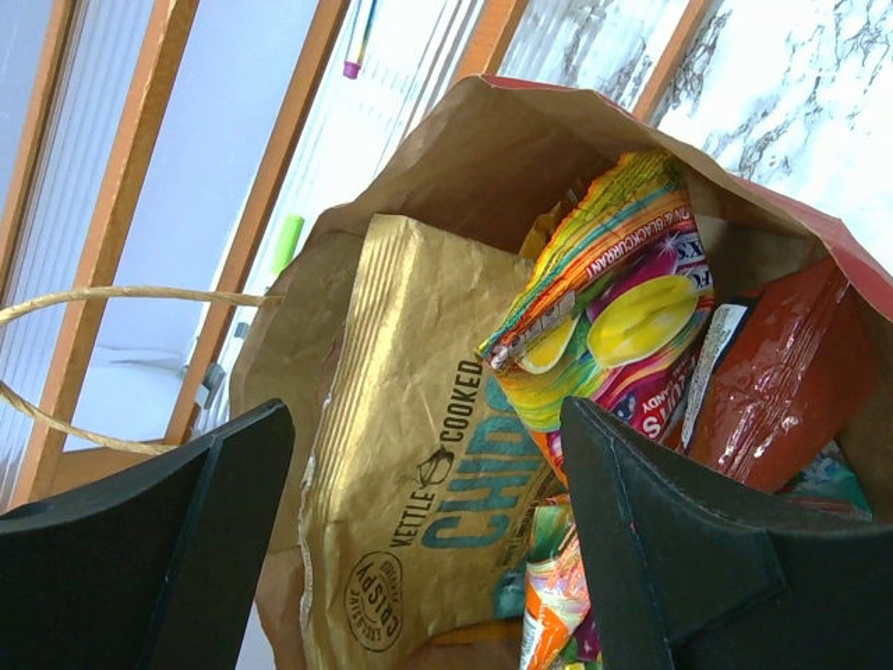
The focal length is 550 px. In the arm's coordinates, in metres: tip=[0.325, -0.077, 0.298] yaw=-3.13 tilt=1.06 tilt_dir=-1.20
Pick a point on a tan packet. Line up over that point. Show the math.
Tan packet: pixel (426, 480)
Spot straight below the gripper: (542, 401)
Gap right in the picture ≈ -0.062 m
Gap up in the picture ≈ -0.038 m
Picture right, in the arm's axes = (cos(yaw), sin(yaw)) = (cos(-3.13), sin(-3.13)) = (-1.000, -0.012)
Picture up, in the arm's axes = (-sin(yaw), cos(yaw)) = (0.012, -1.000)
Move = gap right · picture right + gap up · picture up = -0.062 · (-1.000, -0.012) + (-0.038) · (0.012, -1.000) = (0.062, 0.039) m
New position = tip + move = (0.325, -0.077) + (0.062, 0.039) = (0.387, -0.038) m
Distance to move = √(0.062² + 0.039²) = 0.073 m
Lined up before moving (within 0.02 m)? 0.073 ≥ 0.02, so no
